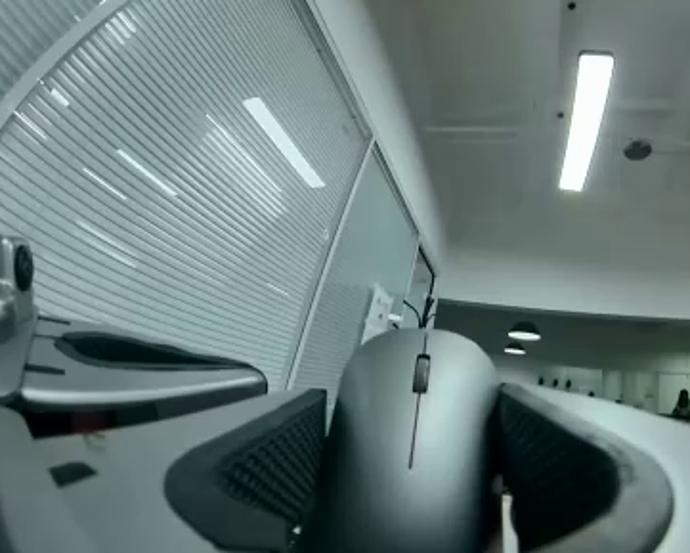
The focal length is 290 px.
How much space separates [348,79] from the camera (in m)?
1.13

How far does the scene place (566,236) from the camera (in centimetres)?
256.9

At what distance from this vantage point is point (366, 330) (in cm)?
161.3

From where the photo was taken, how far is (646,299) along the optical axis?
1.94m

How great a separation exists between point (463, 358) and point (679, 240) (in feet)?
13.12

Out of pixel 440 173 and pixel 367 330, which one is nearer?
pixel 367 330

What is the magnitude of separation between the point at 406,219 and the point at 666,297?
113.29 inches

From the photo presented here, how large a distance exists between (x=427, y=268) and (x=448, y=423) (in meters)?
2.80

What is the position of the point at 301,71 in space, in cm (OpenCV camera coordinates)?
(-20.2, -77.8, 97.3)

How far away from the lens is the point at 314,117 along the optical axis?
1.08 m

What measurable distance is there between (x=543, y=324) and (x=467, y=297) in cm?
340.9

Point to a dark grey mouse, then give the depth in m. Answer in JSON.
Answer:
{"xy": [411, 500], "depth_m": 0.073}

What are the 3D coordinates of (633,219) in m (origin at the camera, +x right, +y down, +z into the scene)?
(3.219, -0.593, 2.193)

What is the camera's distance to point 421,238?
229.6cm

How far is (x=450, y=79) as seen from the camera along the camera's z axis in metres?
1.98

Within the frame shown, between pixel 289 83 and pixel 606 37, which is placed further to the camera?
pixel 606 37

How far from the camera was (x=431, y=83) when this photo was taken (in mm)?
2079

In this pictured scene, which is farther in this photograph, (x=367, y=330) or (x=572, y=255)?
(x=572, y=255)
